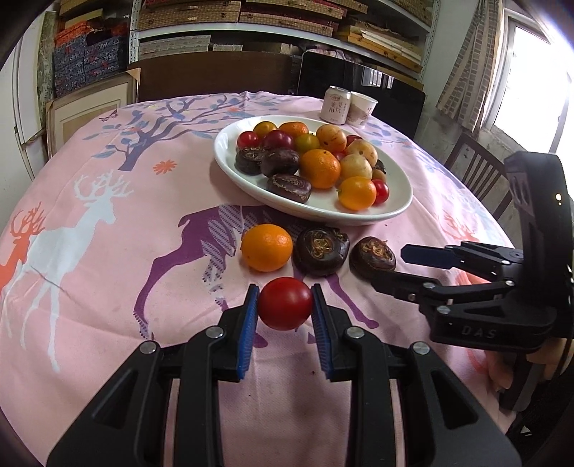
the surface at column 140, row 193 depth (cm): 20
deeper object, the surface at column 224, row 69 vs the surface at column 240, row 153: surface at column 224, row 69
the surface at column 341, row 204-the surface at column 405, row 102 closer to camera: surface at column 341, row 204
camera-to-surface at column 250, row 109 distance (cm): 44
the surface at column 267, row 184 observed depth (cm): 20
